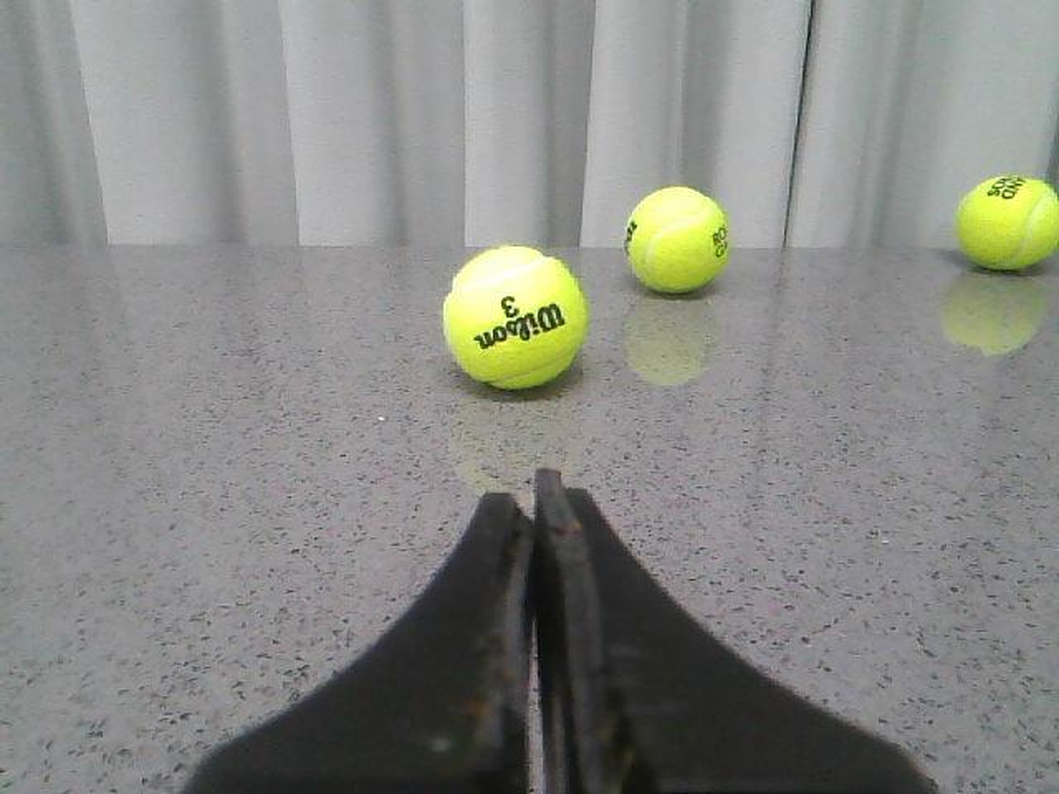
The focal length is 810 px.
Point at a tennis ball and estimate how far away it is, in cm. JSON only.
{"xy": [517, 306], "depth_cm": 37.5}
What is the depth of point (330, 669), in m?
0.230
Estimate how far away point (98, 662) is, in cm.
23.5
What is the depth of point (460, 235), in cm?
68.3
